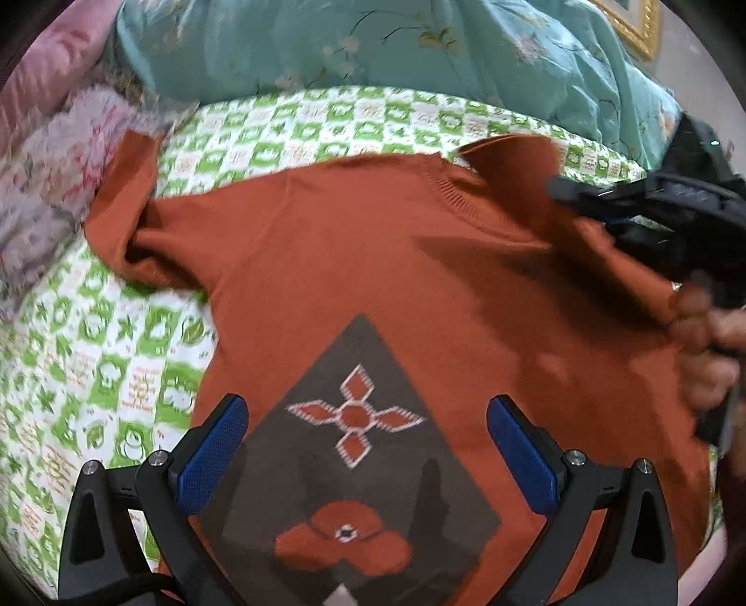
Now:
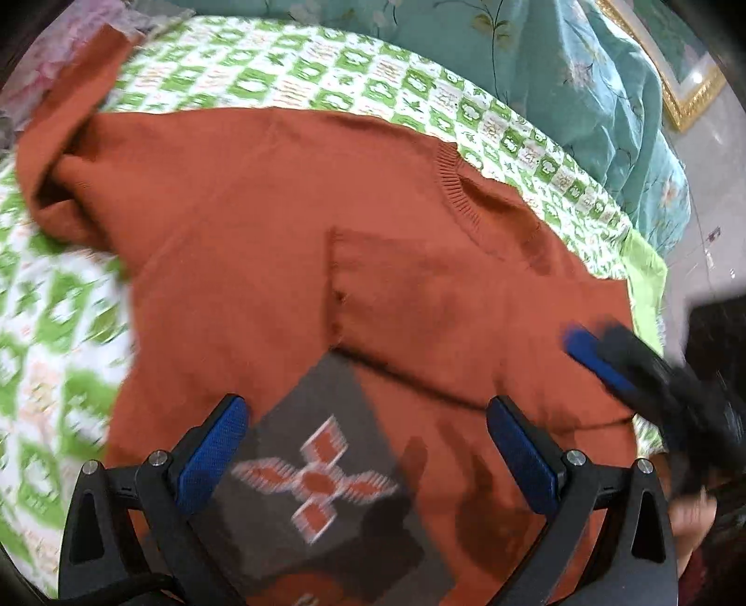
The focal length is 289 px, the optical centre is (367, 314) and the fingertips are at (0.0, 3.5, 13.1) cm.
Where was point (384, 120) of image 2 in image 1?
[375, 153]
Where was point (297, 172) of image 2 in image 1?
[314, 211]
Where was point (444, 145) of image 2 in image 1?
[428, 157]
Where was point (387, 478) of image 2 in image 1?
[411, 413]
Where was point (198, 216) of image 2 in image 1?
[247, 257]
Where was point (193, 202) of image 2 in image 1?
[242, 248]
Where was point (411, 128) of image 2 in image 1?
[399, 153]
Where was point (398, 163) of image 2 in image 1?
[393, 184]
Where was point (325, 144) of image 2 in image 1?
[331, 187]
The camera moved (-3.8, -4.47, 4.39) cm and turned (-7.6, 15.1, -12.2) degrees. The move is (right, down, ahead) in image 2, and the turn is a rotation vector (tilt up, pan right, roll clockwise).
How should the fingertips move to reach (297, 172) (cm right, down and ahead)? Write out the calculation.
Match in image 1: (314, 211)
Lens distortion: too large to triangulate
Depth by eye: about 16.7 cm
Right of the camera: about -4.6 cm
Down from the camera: about -9.2 cm
From the fingertips = (right, down, depth) - fingertips = (-4.6, -9.2, 16.7) - (0.0, 3.5, 13.1) = (-4.6, -12.7, 3.6) cm
Between the fingers? no
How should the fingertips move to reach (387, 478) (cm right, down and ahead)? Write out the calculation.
Match in image 1: (411, 413)
Lens distortion: too large to triangulate
Depth by eye: about 12.7 cm
Right of the camera: about 1.0 cm
Down from the camera: about 8.2 cm
From the fingertips = (right, down, depth) - fingertips = (1.0, 8.2, 12.7) - (0.0, 3.5, 13.1) = (1.0, 4.7, -0.4) cm
Between the fingers? no
